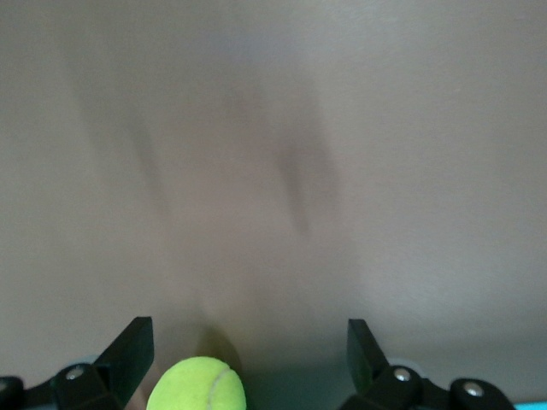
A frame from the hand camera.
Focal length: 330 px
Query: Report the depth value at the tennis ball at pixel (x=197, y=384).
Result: 20.4 cm.
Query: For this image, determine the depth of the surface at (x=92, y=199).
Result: 24.1 cm.
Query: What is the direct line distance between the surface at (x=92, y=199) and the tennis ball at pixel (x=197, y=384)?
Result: 14.9 cm.
